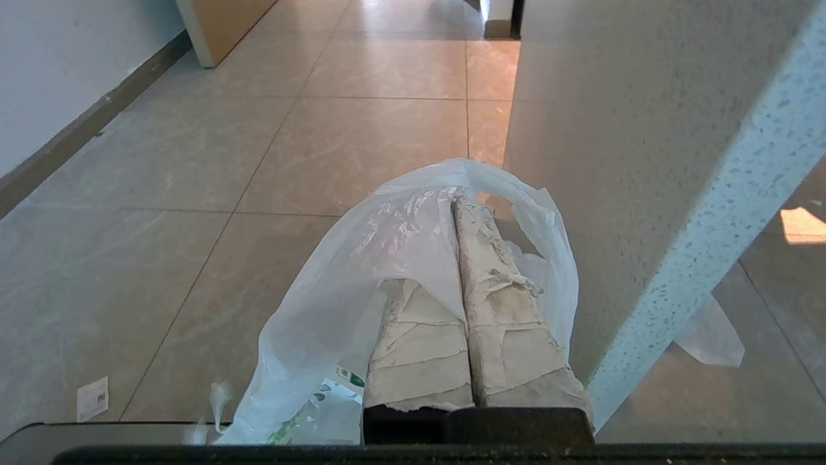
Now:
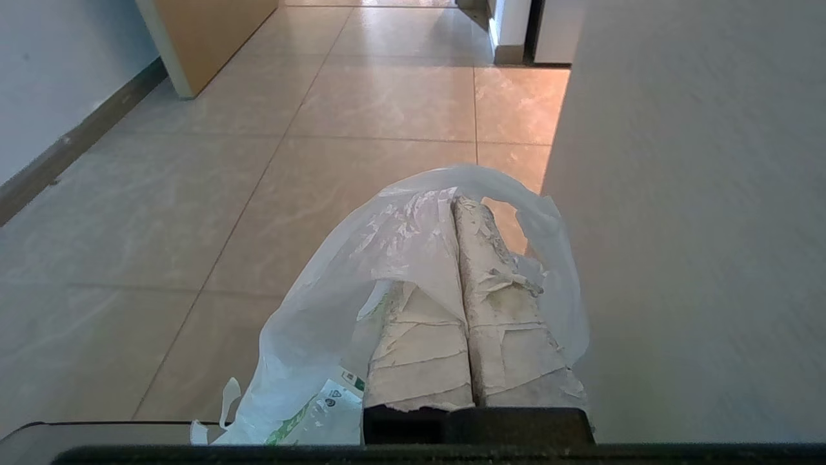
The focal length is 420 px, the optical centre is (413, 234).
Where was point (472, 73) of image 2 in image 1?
[464, 45]
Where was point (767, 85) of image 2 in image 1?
out of view
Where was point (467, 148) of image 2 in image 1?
[459, 104]
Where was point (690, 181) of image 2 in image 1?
[571, 20]
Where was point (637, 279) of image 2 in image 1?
[554, 103]
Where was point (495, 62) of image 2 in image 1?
[485, 35]
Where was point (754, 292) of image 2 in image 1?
[589, 54]
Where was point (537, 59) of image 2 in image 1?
[522, 33]
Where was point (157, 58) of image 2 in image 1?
[182, 32]
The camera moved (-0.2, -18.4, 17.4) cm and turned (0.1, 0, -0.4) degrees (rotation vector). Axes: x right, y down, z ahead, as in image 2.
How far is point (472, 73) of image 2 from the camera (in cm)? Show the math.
Match in image 1: (464, 45)
Lens distortion: small
Corrected for the turn = (464, 45) rotated by (-0.1, 0, 0.4) degrees = (465, 46)
Shift in y = 46 - 73 = -27 px
Pixels from centre = 46 - 234 = -188 px
Depth = (focal length * move down - pixels from centre * move ahead) / shift = (420 * (-18.4) - (-188) * 17.4) / (-27) = (-7728 - (-3271.2)) / (-27) = -4456.8 / (-27) = 165.1 cm
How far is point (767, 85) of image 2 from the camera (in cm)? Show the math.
Match in image 1: out of view, so can't triangulate
Depth: about 18.6 cm
